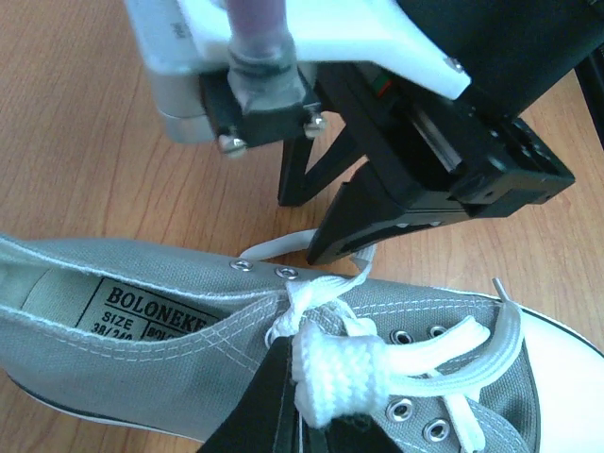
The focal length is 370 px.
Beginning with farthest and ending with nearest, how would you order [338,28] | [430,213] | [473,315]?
[473,315], [430,213], [338,28]

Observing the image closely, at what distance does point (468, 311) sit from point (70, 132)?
0.697 feet

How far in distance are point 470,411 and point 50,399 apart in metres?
0.13

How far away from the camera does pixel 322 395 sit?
0.07 metres

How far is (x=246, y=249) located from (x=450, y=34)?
0.416ft

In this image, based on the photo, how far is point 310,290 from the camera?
109mm

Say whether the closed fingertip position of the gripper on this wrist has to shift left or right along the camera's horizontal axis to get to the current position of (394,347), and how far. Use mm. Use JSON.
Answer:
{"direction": "right", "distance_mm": 30}

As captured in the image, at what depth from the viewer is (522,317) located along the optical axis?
15.1 centimetres

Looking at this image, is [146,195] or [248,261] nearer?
[248,261]

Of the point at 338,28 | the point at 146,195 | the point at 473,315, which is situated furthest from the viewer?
the point at 146,195

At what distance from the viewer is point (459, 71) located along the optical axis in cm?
9.5

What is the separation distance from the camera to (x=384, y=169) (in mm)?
106

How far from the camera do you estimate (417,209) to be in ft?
0.36

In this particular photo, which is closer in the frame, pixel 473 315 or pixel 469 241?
pixel 473 315

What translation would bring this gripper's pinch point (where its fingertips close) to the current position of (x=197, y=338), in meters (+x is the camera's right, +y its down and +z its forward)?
(-0.029, -0.004, 0.007)

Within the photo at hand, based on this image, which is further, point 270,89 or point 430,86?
point 430,86

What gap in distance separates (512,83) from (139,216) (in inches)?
6.46

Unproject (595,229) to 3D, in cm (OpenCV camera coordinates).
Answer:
(19.6, 0.1, 24.0)

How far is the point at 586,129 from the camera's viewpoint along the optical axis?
28.2 centimetres

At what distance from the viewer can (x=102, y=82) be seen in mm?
212

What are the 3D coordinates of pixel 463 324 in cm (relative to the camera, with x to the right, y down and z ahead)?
(6.0, 3.5, 13.3)

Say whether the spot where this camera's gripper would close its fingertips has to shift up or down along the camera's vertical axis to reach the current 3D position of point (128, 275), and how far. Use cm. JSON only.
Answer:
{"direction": "up", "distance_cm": 2.0}

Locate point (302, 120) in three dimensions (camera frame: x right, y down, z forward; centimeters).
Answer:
(0.1, -2.5, 8.7)

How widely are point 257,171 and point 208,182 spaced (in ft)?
0.09

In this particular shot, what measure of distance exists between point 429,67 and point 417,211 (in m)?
0.04

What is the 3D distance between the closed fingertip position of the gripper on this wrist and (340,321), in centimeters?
1.9

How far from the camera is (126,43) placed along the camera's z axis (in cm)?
22.7
